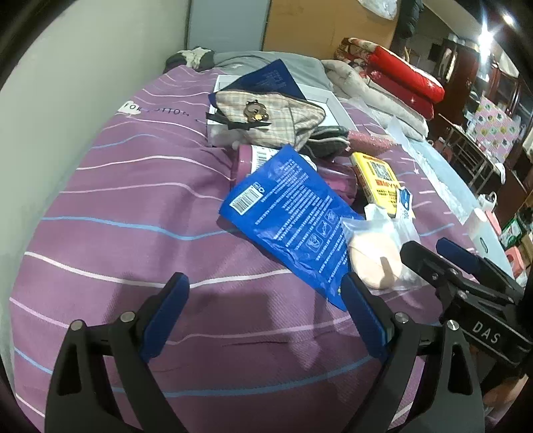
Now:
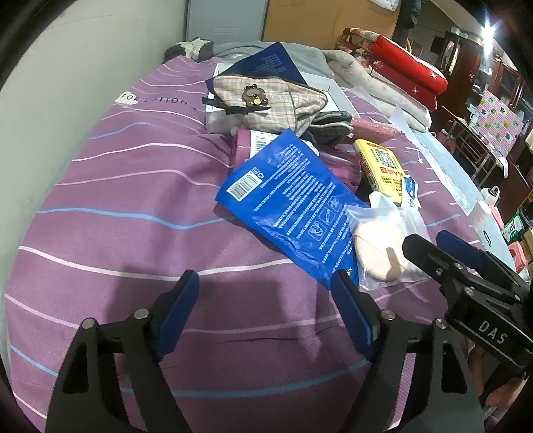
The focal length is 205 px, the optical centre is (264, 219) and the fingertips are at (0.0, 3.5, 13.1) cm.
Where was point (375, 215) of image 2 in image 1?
[370, 226]
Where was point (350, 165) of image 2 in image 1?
[346, 178]
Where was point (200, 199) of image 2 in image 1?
[203, 211]
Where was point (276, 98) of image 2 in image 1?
[276, 114]
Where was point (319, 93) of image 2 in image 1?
[318, 108]
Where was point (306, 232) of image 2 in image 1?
[304, 244]
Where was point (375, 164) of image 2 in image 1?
[371, 177]
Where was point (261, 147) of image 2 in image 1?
[262, 162]
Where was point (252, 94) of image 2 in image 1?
[253, 110]
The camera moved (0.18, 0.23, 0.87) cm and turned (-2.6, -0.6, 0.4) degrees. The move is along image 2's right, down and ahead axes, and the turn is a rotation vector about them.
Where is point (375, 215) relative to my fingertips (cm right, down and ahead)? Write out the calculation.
Same point in image 1: (370, 226)
Lens distortion: too large to triangulate
Depth ≈ 16.4 cm
Right of the camera ≈ 10.0 cm
Down from the camera ≈ -0.4 cm
Offset = (right, down, depth) - fingertips = (10.0, -0.4, 16.4) - (0.0, 3.5, 13.1) = (10.0, -3.9, 3.3) cm
Would closing now pinch that exact spot? no
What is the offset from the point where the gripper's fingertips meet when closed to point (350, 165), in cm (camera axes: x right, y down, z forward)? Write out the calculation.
Same point in image 1: (346, 178)
Lens distortion: small
Corrected for the turn = (346, 178) rotated by (2.6, 0.6, -0.4) degrees = (349, 167)
Parallax in y = 167 - 165 = 2 px, too small to triangulate
Depth ≈ 19.0 cm
Right of the camera ≈ 8.7 cm
Down from the camera ≈ -5.5 cm
Offset = (right, down, depth) - fingertips = (8.7, -5.5, 19.0) - (0.0, 3.5, 13.1) = (8.7, -9.0, 5.9) cm
Would closing now pinch that exact spot? no
